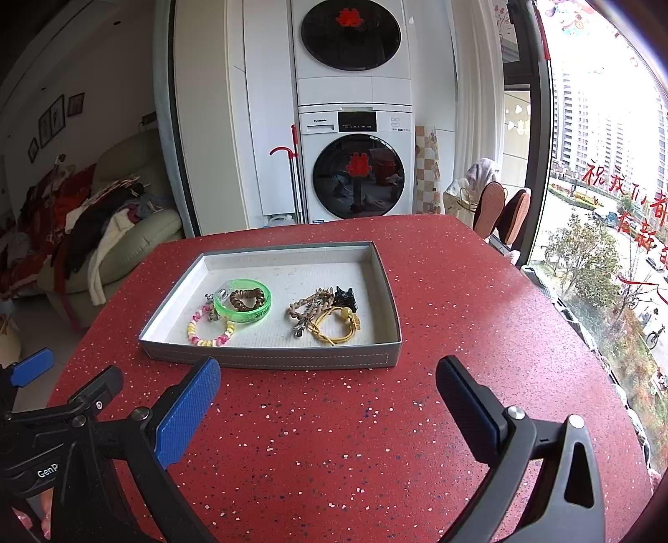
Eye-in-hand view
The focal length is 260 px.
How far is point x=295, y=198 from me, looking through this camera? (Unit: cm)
Around 114.4 centimetres.
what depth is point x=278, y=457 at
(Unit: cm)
The camera is 16.8 centimetres from point x=278, y=457.
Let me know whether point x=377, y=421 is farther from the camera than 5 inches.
yes
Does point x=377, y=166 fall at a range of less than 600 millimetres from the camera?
no
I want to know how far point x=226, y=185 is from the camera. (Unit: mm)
That's 1016 millimetres.
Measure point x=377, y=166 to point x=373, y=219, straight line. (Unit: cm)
~82.5 centimetres
